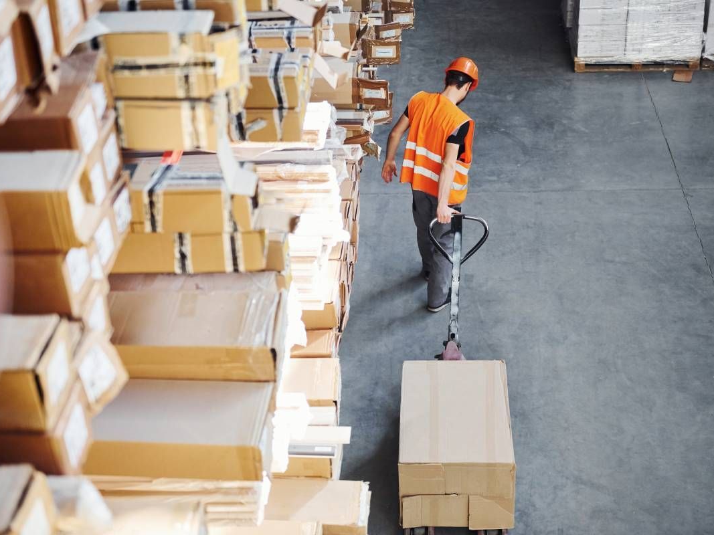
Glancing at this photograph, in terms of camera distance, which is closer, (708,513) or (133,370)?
(133,370)

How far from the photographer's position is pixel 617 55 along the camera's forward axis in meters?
10.6

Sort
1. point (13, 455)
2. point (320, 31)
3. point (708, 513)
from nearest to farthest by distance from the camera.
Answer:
point (13, 455)
point (320, 31)
point (708, 513)

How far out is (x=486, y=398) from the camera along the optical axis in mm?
4895

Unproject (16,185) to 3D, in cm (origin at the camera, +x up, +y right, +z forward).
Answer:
(15, -63, 159)

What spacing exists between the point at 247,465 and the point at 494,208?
20.2 feet

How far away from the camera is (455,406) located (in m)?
4.86

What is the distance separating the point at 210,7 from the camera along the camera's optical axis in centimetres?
205

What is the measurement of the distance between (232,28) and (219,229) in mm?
518

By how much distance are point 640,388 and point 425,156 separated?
7.33ft

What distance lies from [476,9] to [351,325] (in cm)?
797

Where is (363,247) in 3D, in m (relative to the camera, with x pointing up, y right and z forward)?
(0.17, 0.06, 7.58)

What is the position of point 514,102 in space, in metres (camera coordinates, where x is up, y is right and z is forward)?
(1.96, 1.86, 10.18)

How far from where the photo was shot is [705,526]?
191 inches

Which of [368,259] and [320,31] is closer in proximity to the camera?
[320,31]

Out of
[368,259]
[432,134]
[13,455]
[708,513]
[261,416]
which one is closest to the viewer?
[13,455]

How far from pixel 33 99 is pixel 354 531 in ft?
8.88

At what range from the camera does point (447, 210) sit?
6261 millimetres

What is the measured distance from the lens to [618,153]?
349 inches

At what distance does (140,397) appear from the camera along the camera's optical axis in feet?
7.46

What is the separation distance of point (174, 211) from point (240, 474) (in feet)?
2.28

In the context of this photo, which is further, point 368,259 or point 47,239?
point 368,259

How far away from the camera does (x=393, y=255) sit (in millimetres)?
7455
